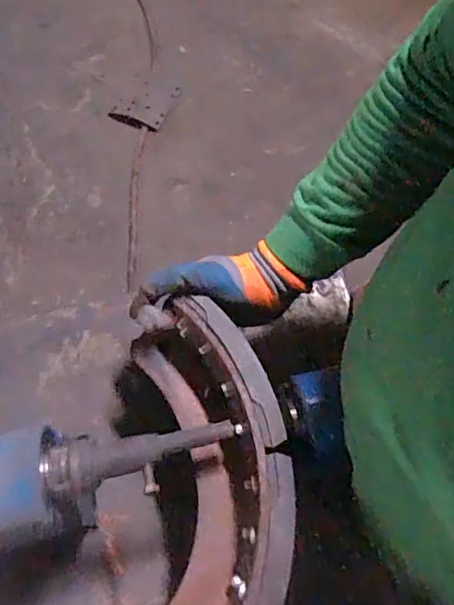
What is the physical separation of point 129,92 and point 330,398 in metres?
1.390

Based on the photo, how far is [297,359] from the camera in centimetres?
68.0

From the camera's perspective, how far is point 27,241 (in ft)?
4.618

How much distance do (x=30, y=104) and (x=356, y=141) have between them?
1.412 m

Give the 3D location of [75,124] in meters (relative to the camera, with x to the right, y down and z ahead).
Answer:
(-0.482, -0.563, 1.538)

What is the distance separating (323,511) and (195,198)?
114.7 centimetres

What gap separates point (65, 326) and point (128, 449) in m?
0.256

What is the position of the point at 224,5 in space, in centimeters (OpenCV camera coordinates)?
(-0.6, -99.2, 158.6)

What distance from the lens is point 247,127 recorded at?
5.167ft

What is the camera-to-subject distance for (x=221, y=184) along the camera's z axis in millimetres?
1484

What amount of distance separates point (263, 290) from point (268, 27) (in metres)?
1.476

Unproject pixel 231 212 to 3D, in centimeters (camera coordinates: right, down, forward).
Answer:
(1.2, -25.9, 144.1)

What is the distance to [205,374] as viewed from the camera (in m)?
0.492

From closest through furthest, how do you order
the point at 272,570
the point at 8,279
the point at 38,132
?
the point at 272,570 → the point at 8,279 → the point at 38,132

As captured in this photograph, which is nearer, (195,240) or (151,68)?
(195,240)

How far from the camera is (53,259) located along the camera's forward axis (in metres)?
1.363

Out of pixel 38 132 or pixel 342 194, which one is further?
pixel 38 132

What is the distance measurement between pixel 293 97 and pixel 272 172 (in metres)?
0.306

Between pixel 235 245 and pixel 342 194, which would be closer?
pixel 342 194

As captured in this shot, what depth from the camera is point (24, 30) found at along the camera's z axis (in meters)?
1.691

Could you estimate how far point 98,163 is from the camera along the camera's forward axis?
153.0cm

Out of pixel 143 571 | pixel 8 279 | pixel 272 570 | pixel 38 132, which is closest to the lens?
pixel 272 570

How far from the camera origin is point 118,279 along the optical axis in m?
1.367
